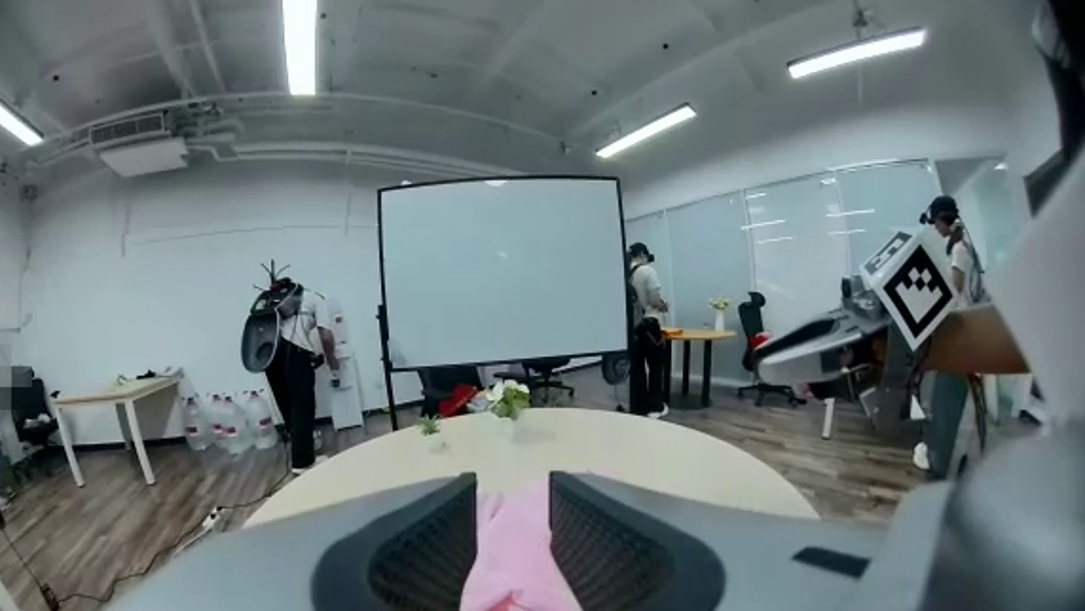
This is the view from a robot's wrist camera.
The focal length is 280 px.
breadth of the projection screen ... 4 feet
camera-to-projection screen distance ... 4 feet
